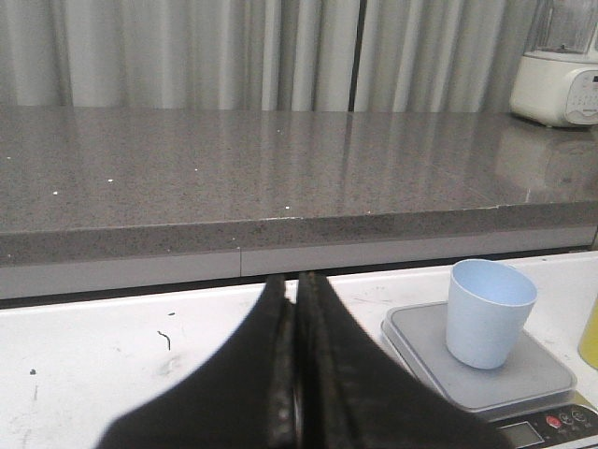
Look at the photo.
The surface at (540, 309) lies at roughly sixty centimetres from the camera.
The surface at (167, 302) sits deeper in the scene than the surface at (544, 412), by fourteen centimetres.
The camera sees the surface at (445, 94) at a depth of one hundred thirty-one centimetres.
Of the surface at (243, 212) and the surface at (360, 69), the more remote from the camera is the surface at (360, 69).
From the surface at (540, 309) to the surface at (243, 212) it is forty-one centimetres.
Going straight from the surface at (445, 94) to the surface at (360, 69) covers twenty-eight centimetres.
